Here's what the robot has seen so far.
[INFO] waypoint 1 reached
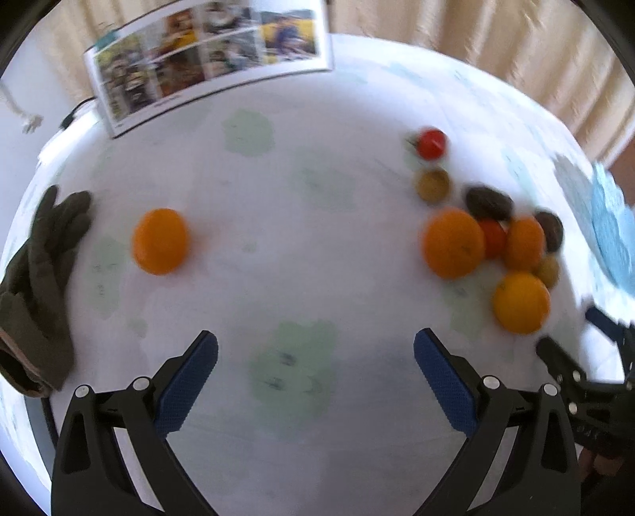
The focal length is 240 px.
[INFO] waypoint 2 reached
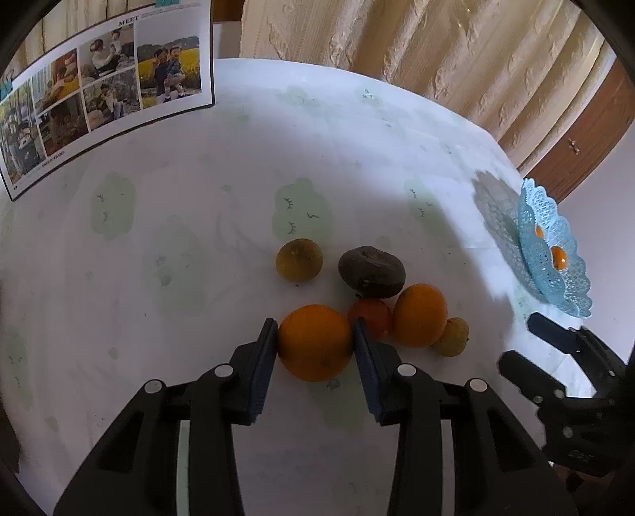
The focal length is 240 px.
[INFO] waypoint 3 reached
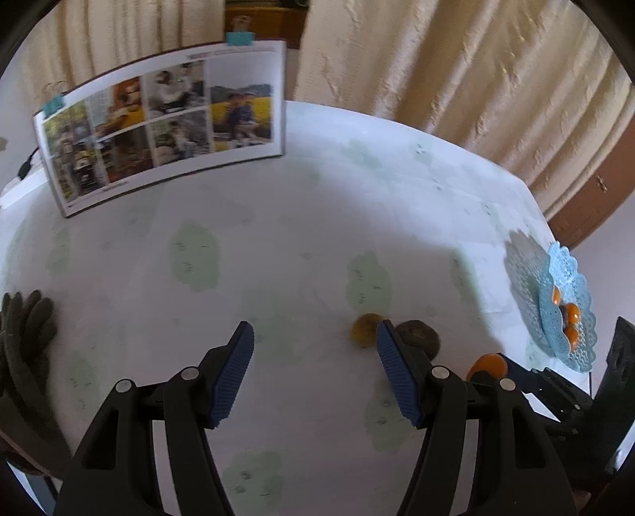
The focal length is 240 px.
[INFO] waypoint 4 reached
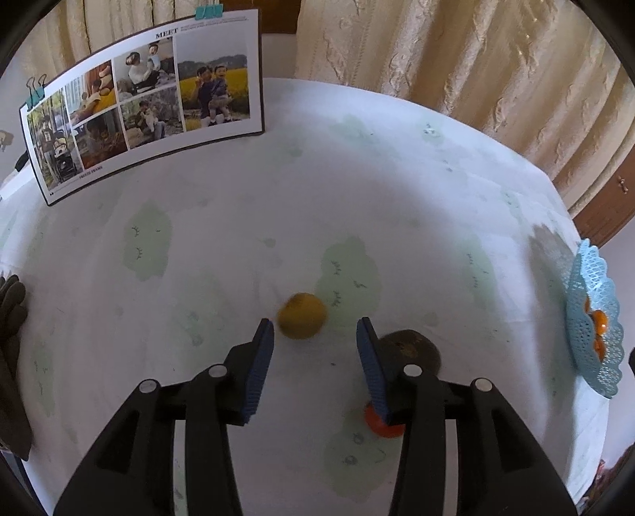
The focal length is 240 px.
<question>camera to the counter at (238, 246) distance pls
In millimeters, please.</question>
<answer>162 mm</answer>
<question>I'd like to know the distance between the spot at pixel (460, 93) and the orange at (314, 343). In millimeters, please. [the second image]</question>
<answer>869 mm</answer>
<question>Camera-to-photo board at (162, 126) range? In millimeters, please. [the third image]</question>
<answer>182 mm</answer>
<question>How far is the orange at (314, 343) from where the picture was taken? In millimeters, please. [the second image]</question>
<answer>104 mm</answer>
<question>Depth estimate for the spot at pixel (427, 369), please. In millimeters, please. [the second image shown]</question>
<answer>142 mm</answer>
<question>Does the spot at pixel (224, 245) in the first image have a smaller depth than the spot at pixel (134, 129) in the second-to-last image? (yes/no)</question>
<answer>Yes</answer>
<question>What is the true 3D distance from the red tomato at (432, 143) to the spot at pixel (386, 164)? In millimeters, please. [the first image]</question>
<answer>42 mm</answer>
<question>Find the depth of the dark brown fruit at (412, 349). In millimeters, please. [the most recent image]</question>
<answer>121 mm</answer>
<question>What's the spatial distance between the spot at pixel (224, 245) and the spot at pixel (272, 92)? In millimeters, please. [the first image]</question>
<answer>186 mm</answer>
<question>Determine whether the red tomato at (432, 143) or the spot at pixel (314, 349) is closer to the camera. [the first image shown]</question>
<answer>The spot at pixel (314, 349)</answer>
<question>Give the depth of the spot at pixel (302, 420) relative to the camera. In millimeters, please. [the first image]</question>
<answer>105 mm</answer>
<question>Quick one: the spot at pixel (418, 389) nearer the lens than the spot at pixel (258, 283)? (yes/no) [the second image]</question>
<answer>Yes</answer>
